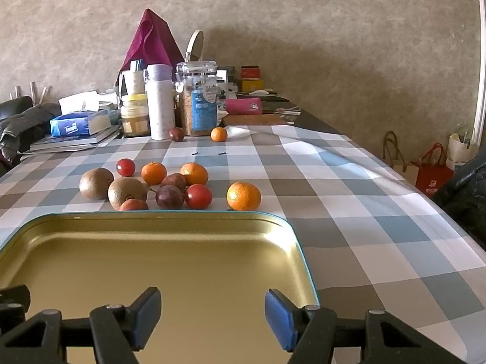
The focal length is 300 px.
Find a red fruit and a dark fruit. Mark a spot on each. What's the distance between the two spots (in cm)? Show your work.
Red fruit: at (198, 196), depth ~ 38.5 cm
Dark fruit: at (176, 133), depth ~ 67.9 cm
Difference across the image ~ 19.2 cm
Depth difference = 67.9 - 38.5 = 29.4 cm
Straight-line distance = sqrt(difference across the image**2 + depth difference**2) = sqrt(19.2**2 + 29.4**2) = 35.1 cm
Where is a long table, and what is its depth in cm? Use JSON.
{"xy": [385, 216], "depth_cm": 37.1}
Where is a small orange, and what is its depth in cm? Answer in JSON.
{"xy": [218, 134], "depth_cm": 67.1}
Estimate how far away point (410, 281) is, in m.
0.257
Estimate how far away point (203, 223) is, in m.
0.337
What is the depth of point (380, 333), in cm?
6.9
